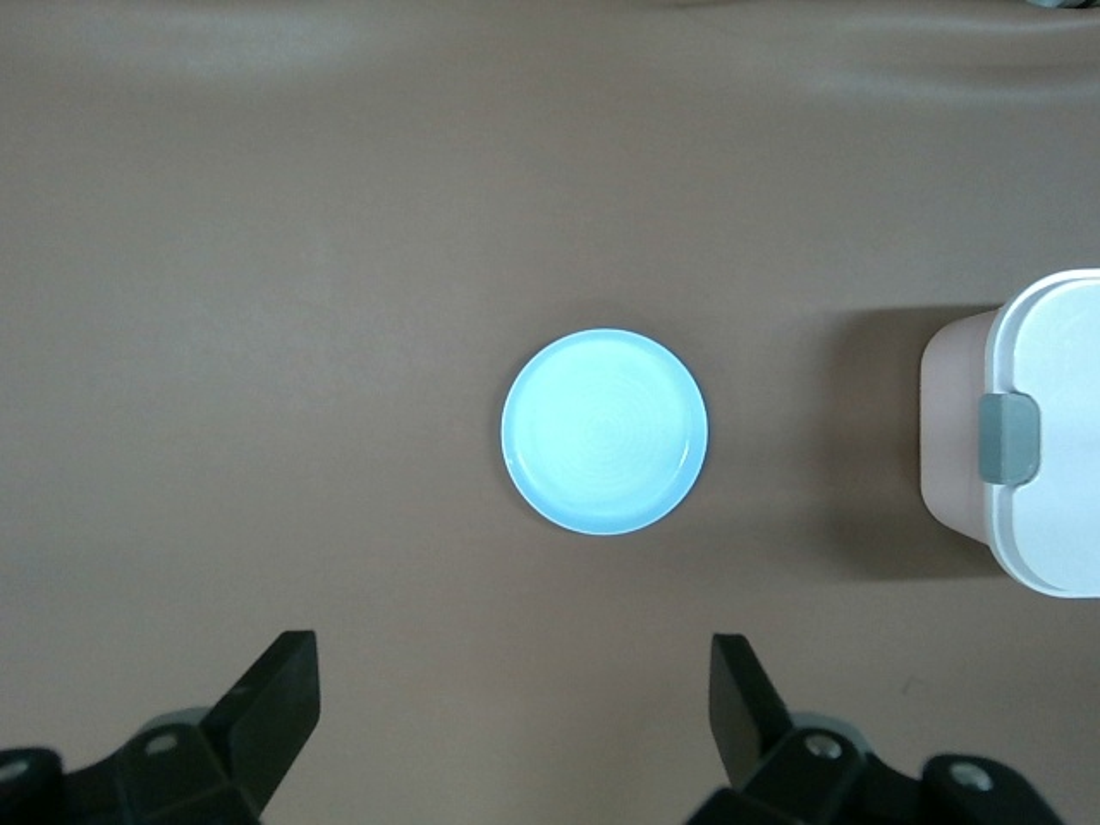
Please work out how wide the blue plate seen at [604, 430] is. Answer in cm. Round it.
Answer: ~19 cm.
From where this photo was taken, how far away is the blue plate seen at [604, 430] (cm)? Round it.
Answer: ~61 cm.
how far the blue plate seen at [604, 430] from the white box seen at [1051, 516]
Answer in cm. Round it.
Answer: ~35 cm.
